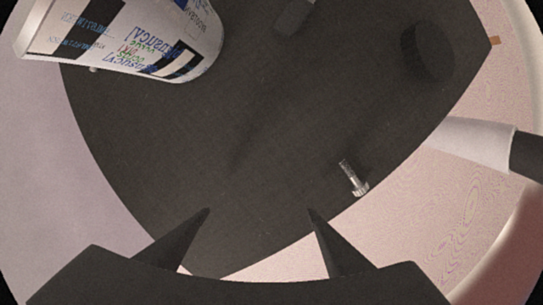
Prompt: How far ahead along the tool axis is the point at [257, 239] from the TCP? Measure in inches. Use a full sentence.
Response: Along where the gripper points, the separation between its tips and the point at [257, 239] is 0.9 in.

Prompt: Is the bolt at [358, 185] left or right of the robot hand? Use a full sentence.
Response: To bring the tool in line with the bolt at [358, 185], nudge it right.

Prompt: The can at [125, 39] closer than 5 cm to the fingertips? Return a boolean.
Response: False

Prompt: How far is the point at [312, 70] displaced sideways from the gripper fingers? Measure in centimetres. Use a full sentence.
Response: The off-center distance of the point at [312, 70] from the gripper centerline is 4.0 cm to the right.

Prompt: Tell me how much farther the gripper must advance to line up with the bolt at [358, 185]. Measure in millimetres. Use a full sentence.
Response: The remaining forward travel before the fingers are even with the bolt at [358, 185] is 9 mm.

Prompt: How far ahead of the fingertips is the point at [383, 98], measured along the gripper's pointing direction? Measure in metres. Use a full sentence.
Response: The gripper's remaining advance to be level with the point at [383, 98] is 0.016 m.

